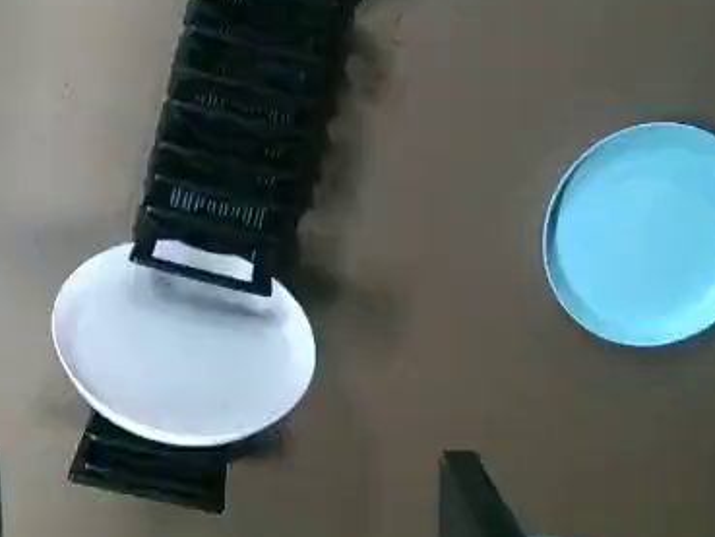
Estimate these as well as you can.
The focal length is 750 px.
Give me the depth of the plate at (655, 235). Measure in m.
About 0.650 m.
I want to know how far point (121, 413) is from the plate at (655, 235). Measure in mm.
approx 450 mm
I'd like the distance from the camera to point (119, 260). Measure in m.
0.542 m from the camera.
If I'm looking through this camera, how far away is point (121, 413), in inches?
About 17.8 in from the camera.
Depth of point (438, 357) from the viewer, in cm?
It's roughly 65.2 cm from the lens.
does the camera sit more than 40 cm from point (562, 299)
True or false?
true
